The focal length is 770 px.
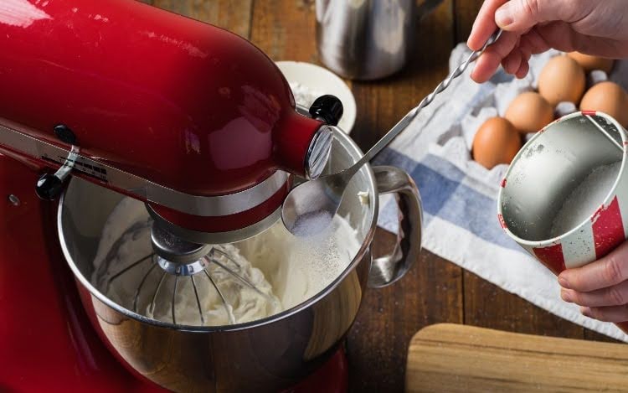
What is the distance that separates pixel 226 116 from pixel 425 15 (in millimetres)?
791

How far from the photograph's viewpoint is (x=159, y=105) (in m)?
0.47

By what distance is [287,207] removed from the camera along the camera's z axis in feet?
1.90

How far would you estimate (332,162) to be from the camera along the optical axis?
0.70 metres

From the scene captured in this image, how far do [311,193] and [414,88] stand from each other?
604 mm

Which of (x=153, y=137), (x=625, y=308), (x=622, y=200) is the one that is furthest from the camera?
(x=625, y=308)

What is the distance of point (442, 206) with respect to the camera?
1026 mm

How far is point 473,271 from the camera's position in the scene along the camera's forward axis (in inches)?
37.8

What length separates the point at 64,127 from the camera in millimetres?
495

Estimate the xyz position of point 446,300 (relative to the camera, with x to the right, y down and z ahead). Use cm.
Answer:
(16, 13, 94)

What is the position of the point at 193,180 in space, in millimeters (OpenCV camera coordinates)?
(-76, -10, 485)

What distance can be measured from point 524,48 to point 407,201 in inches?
11.5

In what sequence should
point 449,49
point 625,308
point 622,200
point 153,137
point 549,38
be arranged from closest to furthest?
point 153,137, point 622,200, point 625,308, point 549,38, point 449,49

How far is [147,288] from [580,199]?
42cm

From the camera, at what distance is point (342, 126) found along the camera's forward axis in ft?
3.49

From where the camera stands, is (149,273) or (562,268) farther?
(149,273)

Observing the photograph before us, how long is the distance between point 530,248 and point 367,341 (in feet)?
1.10

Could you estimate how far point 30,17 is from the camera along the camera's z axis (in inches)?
19.1

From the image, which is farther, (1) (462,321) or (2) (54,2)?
(1) (462,321)

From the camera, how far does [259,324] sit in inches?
22.4

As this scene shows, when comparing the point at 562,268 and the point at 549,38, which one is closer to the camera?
the point at 562,268

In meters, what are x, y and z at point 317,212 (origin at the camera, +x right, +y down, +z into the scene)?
(0.00, 0.01, 0.61)

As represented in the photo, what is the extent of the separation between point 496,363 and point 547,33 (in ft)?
1.21
